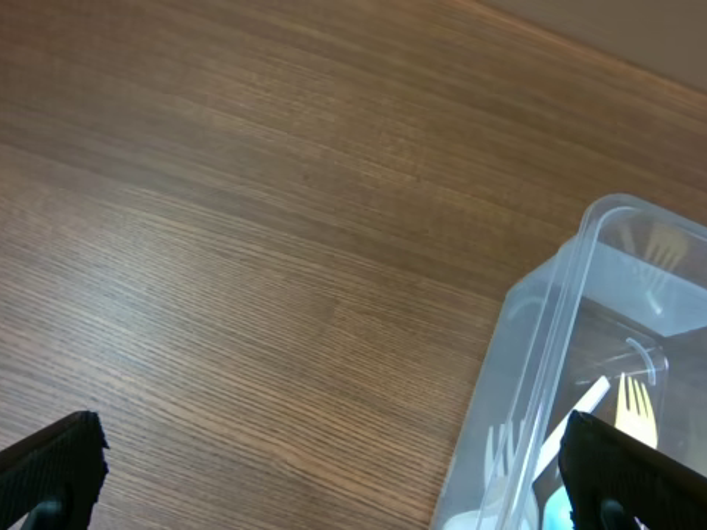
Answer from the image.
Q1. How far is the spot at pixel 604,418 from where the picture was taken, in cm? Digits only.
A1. 29.1

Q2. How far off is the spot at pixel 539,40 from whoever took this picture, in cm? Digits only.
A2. 39.2

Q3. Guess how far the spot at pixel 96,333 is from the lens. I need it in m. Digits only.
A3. 0.262

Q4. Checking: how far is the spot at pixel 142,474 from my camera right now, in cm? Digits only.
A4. 24.3

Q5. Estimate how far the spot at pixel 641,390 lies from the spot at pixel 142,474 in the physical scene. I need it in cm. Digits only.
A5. 29.6

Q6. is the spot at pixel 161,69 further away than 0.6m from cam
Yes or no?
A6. No.

